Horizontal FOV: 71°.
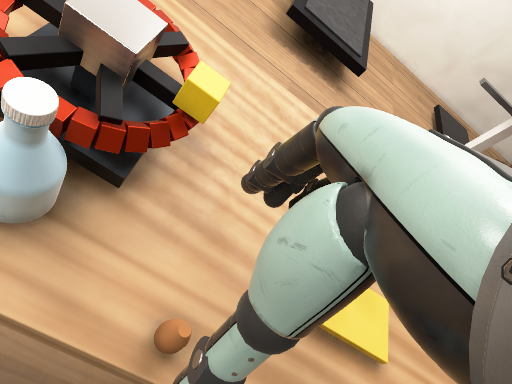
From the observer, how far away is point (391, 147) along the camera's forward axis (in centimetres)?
8.9

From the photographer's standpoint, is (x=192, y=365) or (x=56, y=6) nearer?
(x=192, y=365)

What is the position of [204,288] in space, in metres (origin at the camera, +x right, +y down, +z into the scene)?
(-0.074, 0.139, 0.518)

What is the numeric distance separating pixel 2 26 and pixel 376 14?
13.026 ft

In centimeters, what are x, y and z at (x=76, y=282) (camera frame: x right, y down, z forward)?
(-21.4, 10.8, 42.9)

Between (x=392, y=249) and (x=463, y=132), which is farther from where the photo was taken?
(x=463, y=132)

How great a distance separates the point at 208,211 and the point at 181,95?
0.643 ft

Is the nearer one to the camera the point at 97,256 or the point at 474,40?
the point at 97,256

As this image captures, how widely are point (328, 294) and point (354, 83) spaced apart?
318.5cm

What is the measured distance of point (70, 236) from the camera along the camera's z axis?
0.45m

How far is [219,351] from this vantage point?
12.0cm

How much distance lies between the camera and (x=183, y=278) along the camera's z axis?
1.663 ft

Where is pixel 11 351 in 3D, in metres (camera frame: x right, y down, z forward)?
(-0.664, 0.433, 0.978)

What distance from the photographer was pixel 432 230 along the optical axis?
0.07 m

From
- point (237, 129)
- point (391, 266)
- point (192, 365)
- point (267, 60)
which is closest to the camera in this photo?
point (391, 266)

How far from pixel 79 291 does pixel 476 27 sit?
14.081 feet

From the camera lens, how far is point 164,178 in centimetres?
56.7

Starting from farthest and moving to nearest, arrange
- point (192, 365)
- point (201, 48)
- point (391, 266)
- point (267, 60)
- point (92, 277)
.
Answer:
point (267, 60), point (201, 48), point (92, 277), point (192, 365), point (391, 266)

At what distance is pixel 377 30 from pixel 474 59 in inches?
41.31

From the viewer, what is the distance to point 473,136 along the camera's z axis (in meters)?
4.18

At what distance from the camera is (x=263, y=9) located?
2.73 metres

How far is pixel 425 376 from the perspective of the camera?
69.0 cm
